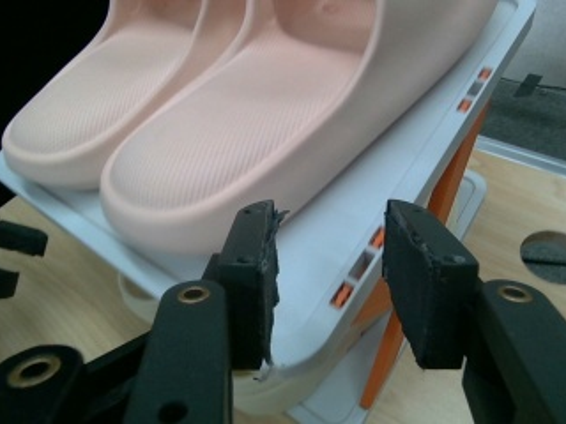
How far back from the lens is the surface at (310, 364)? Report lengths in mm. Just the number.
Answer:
130
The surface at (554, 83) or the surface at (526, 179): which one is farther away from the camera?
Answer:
surface at (554, 83)
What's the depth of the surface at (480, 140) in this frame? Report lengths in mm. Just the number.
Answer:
1249
